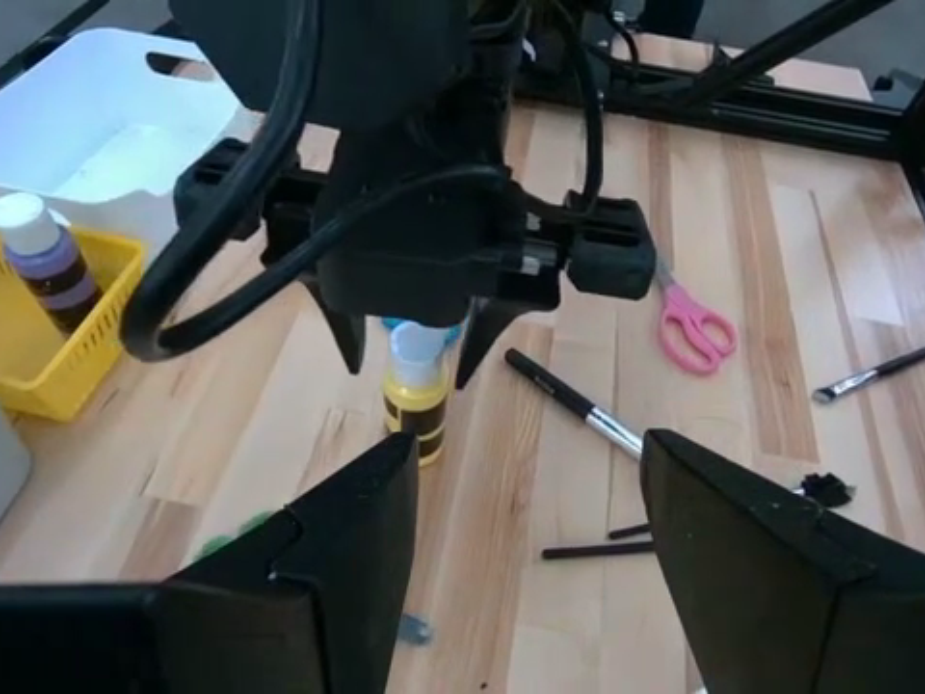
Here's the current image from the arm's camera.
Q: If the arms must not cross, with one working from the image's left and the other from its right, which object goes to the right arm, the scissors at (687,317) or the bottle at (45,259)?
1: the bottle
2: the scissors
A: 2
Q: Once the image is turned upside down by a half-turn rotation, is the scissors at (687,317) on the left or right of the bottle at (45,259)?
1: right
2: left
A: 2
